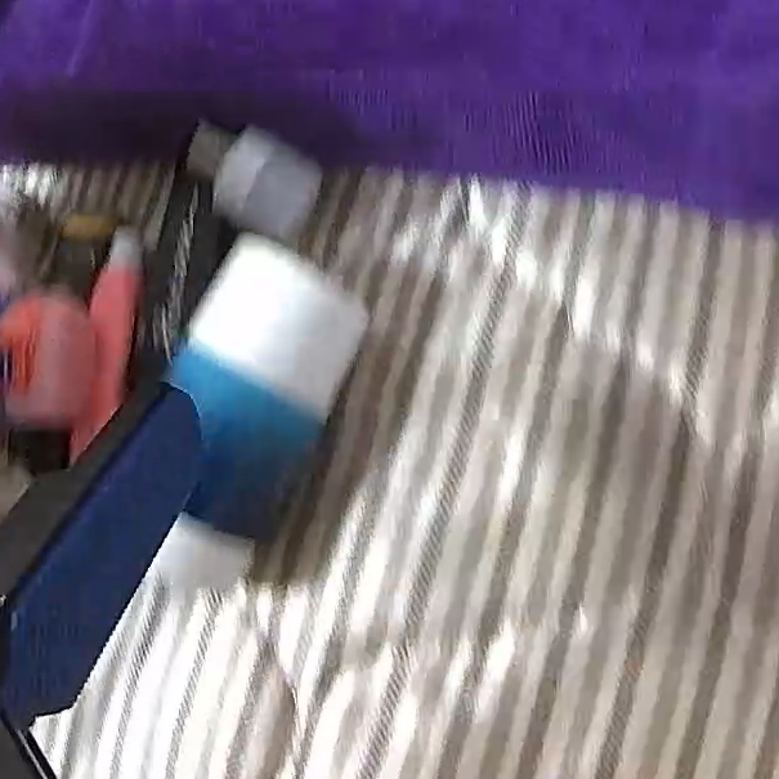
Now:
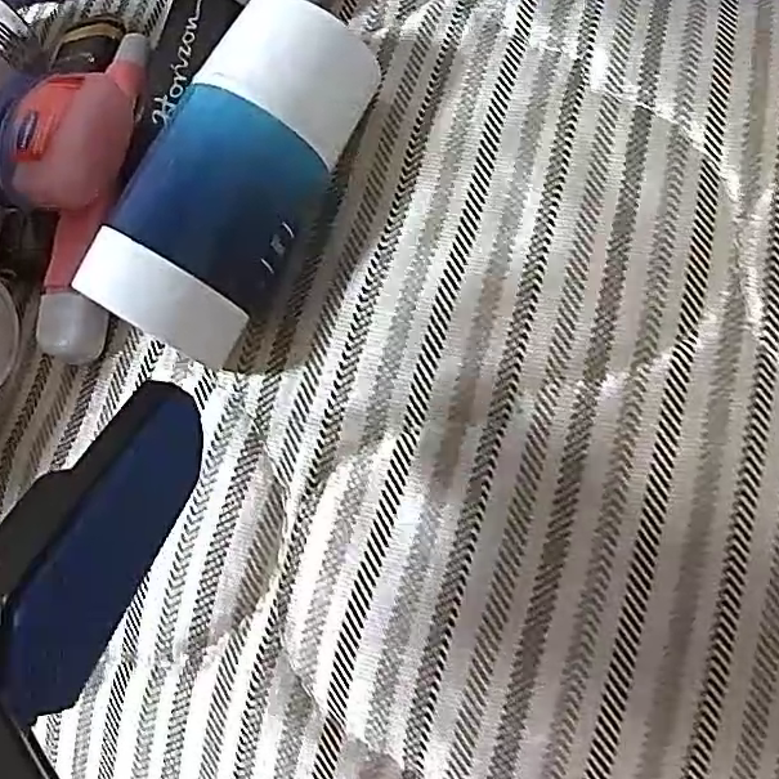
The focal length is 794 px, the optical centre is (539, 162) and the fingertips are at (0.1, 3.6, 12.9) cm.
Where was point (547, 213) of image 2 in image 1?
[530, 458]
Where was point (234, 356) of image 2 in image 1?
[244, 570]
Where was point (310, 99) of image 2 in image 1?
[304, 357]
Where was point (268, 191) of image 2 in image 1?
[268, 451]
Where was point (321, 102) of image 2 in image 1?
[314, 358]
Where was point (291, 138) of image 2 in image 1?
[288, 393]
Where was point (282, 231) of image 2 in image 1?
[283, 481]
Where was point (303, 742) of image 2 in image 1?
out of view
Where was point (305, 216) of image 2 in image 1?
[306, 449]
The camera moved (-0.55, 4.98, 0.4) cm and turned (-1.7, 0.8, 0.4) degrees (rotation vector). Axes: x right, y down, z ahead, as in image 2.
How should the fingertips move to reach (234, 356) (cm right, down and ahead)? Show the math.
In image 1: (244, 570)
Lens distortion: too large to triangulate
Depth ≈ 15.7 cm
Right of the camera ≈ -6.5 cm
Down from the camera ≈ 4.1 cm
Offset = (right, down, depth) - fingertips = (-6.5, 4.1, 15.7) - (0.1, 3.6, 12.9) = (-6.6, 0.5, 2.8) cm
Between the fingers? no
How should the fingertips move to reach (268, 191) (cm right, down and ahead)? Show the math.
In image 1: (268, 451)
Lens distortion: too large to triangulate
Depth ≈ 14.8 cm
Right of the camera ≈ -5.3 cm
Down from the camera ≈ 0.6 cm
Offset = (right, down, depth) - fingertips = (-5.3, 0.6, 14.8) - (0.1, 3.6, 12.9) = (-5.4, -3.0, 1.9) cm
Between the fingers? no
